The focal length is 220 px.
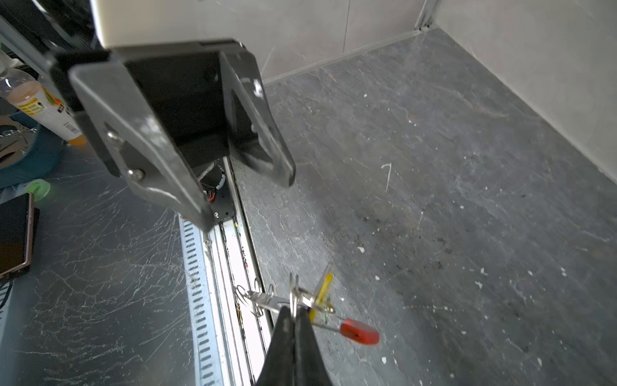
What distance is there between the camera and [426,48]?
0.63 meters

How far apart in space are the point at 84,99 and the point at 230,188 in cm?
38.9

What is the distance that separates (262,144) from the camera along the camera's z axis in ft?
0.40

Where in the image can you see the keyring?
[359, 330]

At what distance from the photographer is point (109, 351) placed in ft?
1.21

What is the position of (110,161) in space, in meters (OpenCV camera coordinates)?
(-0.113, -0.018, 0.133)

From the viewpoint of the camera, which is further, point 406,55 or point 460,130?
point 406,55

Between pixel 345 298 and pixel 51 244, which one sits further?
pixel 51 244

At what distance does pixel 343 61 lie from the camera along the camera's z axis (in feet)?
2.08

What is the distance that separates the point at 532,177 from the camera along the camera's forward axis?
44.0cm

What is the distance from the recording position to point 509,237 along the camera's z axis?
15.60 inches

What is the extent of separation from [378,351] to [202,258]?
34.3 cm

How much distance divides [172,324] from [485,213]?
0.61 m

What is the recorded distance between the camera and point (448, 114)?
20.59 inches

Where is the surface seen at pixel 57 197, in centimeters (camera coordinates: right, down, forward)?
(-55.8, 0.9, 50.7)

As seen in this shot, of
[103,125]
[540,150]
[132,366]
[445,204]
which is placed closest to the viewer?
[103,125]

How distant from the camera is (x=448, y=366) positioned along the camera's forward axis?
0.33 m

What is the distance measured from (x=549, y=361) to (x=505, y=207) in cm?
22.9
